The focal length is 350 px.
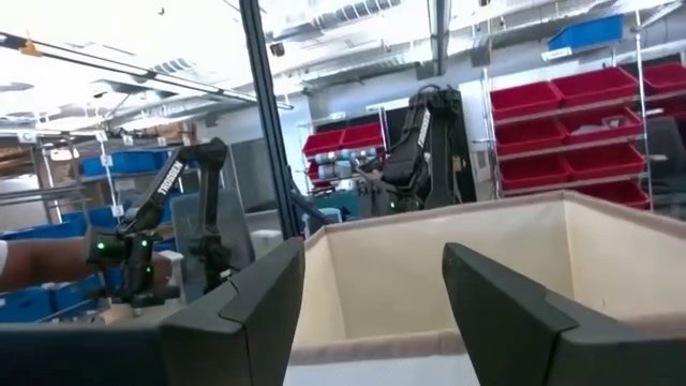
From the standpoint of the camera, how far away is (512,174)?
130.21 inches

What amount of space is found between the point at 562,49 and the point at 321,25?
2413mm

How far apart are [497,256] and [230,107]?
5108mm

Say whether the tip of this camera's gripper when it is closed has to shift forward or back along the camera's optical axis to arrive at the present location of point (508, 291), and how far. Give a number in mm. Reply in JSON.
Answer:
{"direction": "back", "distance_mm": 36}

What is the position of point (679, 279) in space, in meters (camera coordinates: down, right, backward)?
(0.054, 0.217, -0.222)

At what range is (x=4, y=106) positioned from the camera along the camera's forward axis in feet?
12.764

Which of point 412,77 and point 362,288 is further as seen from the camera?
point 412,77

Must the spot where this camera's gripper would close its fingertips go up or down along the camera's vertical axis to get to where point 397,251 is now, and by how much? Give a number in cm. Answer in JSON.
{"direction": "down", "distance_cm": 5.0}

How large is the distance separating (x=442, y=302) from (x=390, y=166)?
286 millimetres

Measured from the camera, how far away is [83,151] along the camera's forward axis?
3.294 meters

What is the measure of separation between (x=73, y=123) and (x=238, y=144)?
198.3 cm

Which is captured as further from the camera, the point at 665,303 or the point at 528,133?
the point at 528,133

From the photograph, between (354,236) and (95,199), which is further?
(95,199)

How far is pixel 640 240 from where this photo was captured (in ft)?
0.844

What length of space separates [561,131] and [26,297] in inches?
183.55

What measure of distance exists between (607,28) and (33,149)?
582.2cm

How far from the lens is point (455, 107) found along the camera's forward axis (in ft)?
2.528

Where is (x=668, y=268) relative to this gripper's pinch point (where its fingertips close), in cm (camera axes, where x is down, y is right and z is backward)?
(3.0, 20.7, -12.1)

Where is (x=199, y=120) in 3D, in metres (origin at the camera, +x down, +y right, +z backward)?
(-1.087, -2.083, -5.021)

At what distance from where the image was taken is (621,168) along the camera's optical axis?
10.067ft

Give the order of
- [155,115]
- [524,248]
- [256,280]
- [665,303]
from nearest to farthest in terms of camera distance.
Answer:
1. [256,280]
2. [665,303]
3. [524,248]
4. [155,115]

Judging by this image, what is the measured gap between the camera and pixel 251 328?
0.060 m

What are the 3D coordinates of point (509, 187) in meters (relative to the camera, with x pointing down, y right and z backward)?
(-0.080, 1.599, -3.311)

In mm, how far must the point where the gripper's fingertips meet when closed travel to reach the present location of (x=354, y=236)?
324

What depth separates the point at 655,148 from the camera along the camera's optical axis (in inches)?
129.09

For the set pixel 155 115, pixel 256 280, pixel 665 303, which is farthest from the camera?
pixel 155 115

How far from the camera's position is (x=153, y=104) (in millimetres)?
4673
